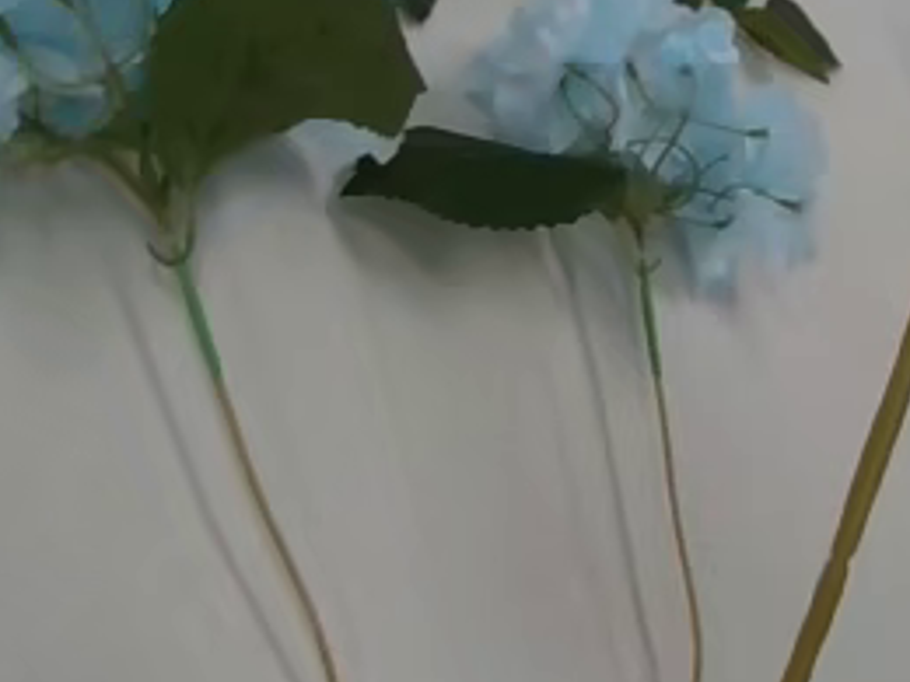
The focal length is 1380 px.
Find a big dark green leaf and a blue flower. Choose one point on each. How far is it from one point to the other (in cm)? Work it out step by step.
Big dark green leaf: pixel (442, 173), depth ≈ 48.1 cm
Blue flower: pixel (631, 64), depth ≈ 51.5 cm
Offset across the image ≈ 8.2 cm
Depth offset = 51.5 - 48.1 = 3.4 cm
Straight-line distance = sqrt(offset across the image^2 + depth offset^2) = sqrt(8.2^2 + 3.4^2) = 8.9 cm
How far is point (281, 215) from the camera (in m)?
0.471
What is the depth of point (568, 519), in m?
0.489
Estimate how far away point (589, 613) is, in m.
0.475
